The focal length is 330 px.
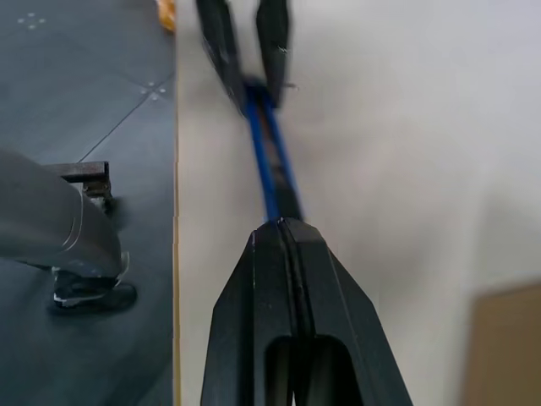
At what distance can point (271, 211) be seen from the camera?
0.12m

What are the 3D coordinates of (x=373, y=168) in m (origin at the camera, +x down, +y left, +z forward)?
(-0.016, -0.052, 0.164)

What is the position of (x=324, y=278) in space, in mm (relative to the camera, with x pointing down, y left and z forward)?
(16, -12, 67)

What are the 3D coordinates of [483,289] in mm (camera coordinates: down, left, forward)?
(40, -96, 147)

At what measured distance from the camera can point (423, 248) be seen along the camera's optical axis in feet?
0.49

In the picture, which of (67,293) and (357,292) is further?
(67,293)

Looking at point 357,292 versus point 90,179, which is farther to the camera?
point 90,179

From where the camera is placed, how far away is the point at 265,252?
0.07m

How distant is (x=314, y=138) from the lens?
0.17 metres

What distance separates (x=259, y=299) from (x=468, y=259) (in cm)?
13.0

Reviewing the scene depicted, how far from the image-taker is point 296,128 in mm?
165

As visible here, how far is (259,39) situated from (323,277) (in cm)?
13.2

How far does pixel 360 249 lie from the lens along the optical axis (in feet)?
0.47

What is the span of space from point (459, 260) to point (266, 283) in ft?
0.40

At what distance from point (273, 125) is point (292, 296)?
0.10 metres

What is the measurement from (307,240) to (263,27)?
0.396 ft

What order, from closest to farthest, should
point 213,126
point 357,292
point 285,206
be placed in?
point 357,292, point 285,206, point 213,126

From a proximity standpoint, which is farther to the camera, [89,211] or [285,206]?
[89,211]

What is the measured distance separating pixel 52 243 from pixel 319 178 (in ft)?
1.07

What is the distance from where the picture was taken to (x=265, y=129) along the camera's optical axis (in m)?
0.15

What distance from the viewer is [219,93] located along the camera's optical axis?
0.544 ft

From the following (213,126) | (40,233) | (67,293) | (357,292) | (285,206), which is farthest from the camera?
(67,293)

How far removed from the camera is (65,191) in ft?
1.20
